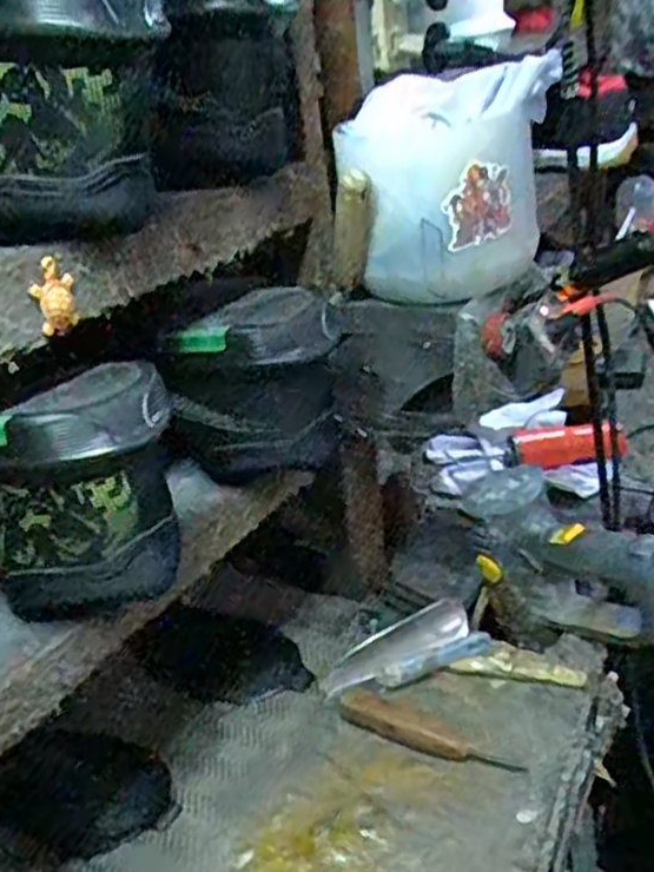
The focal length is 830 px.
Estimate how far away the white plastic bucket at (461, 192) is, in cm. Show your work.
Endpoints: (440, 77), (440, 305)
True size ≈ 16.4 cm
Apparent size = 305 − 77 = 228 px
Depth = focal length × true size / apparent size = 830 × 16.4 / 228 = 59.7 cm
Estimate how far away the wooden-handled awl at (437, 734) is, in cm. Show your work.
Endpoints: (339, 696), (526, 771)
True size ≈ 14.8 cm
Apparent size = √((526 − 339)² + (771 − 696)²) = 201 px
Depth = focal length × true size / apparent size = 830 × 14.8 / 201 = 61.1 cm
